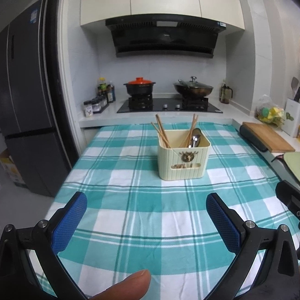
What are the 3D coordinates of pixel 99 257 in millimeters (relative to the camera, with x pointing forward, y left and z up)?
(243, 112, -245)

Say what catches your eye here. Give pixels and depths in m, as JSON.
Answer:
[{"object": "cream utensil holder", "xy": [183, 159], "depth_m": 0.417}, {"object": "teal checked tablecloth", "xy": [137, 207], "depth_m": 0.374}]

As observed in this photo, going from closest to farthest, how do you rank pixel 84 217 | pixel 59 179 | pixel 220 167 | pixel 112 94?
pixel 84 217, pixel 220 167, pixel 59 179, pixel 112 94

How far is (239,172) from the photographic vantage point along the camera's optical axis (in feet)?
1.546

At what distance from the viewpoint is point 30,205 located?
3.673 feet

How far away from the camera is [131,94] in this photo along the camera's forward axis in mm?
1017

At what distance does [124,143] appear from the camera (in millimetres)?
690

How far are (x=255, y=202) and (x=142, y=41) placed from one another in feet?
4.151

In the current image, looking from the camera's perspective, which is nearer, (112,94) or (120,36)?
(120,36)

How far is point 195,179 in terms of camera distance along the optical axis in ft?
1.520

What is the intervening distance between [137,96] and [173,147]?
64.5 centimetres

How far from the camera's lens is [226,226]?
7.2 cm

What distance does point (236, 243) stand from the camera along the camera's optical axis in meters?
0.057

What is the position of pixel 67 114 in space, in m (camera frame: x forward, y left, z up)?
(0.761, 0.508, 0.223)

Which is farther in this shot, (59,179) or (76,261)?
(59,179)

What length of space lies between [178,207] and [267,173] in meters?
0.425

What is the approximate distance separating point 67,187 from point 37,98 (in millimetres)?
721

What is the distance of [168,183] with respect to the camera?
45.5 cm
